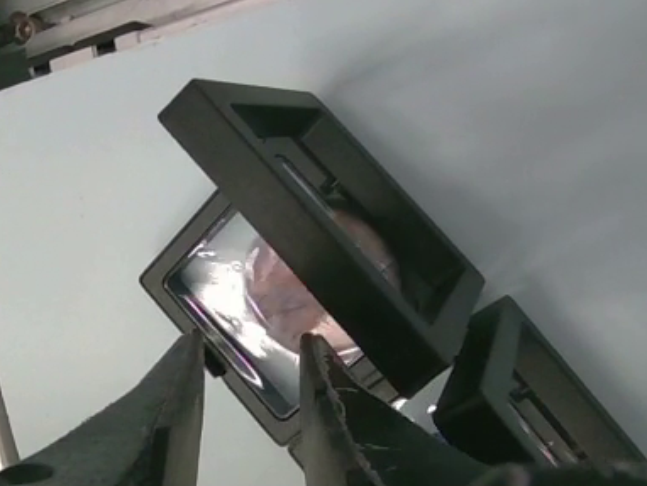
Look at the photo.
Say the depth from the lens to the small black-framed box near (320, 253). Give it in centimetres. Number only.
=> 11.6
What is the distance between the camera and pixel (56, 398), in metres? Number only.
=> 0.239
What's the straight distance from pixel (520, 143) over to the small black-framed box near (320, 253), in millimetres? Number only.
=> 81
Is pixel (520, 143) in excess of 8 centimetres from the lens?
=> Yes.
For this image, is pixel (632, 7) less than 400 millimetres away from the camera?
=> Yes.
